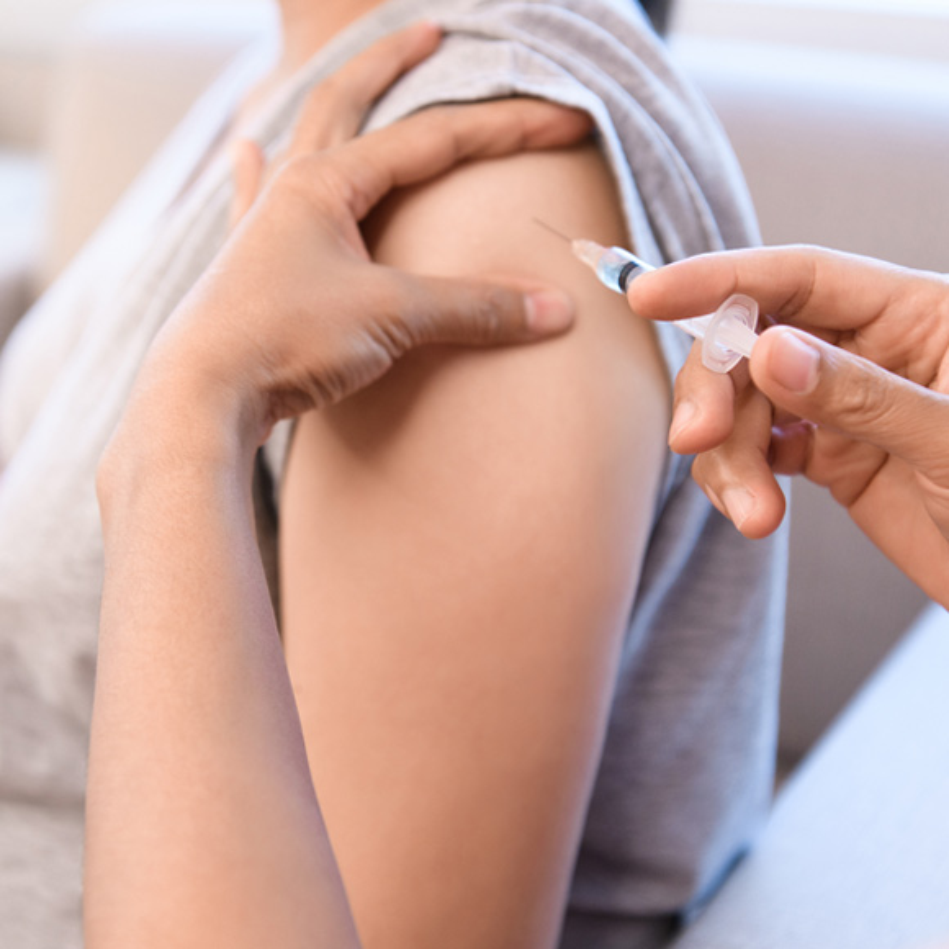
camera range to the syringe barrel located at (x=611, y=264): 513 mm
